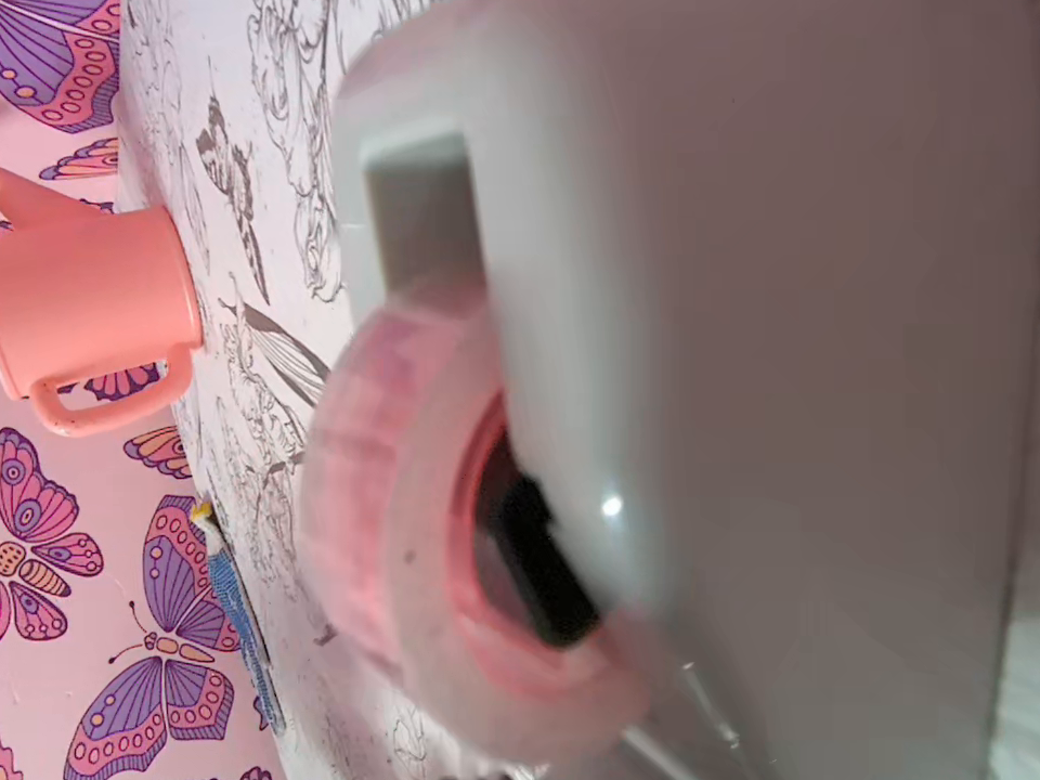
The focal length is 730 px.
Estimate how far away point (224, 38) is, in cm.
27.4
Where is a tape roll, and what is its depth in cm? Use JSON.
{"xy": [412, 426], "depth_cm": 6.3}
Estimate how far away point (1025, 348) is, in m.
0.070
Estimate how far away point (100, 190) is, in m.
0.679
